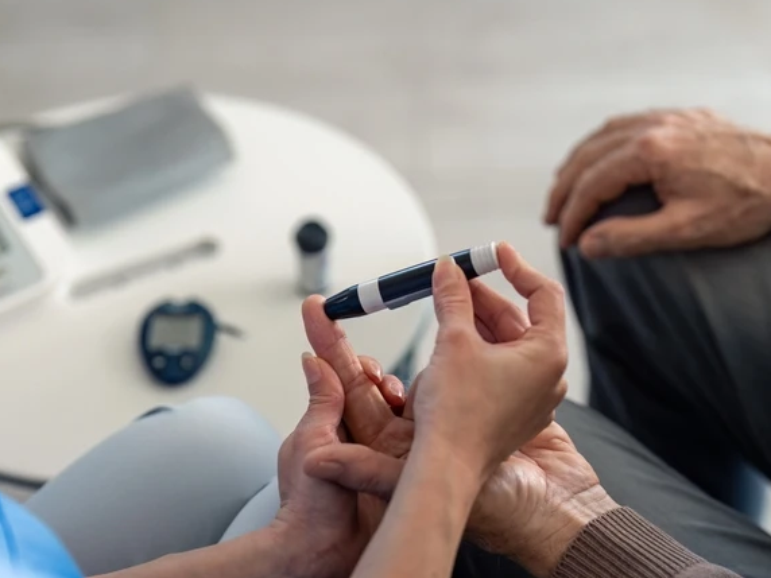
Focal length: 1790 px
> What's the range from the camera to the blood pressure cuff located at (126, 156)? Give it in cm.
128 centimeters
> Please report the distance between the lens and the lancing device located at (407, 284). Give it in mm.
1021 millimeters
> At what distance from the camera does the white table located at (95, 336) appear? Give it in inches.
48 inches
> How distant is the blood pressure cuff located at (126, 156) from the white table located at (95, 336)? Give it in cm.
15 centimeters
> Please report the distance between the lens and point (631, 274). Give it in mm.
1177 millimeters
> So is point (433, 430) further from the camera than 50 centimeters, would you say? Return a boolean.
True
